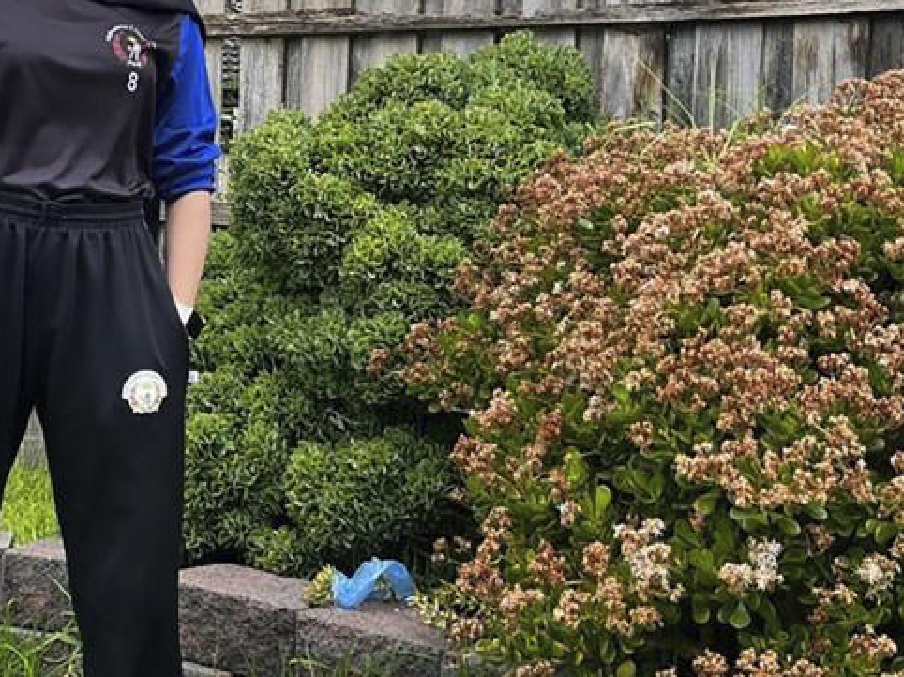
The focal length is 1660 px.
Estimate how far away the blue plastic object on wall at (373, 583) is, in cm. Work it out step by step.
Opposite edges: (329, 589), (412, 577)
Real span ≈ 17.3 cm
Apparent span = √((412 − 329)² + (589 − 577)²) = 84 px
Depth = focal length × real span / apparent span = 1660 × 17.3 / 84 = 341.9 cm
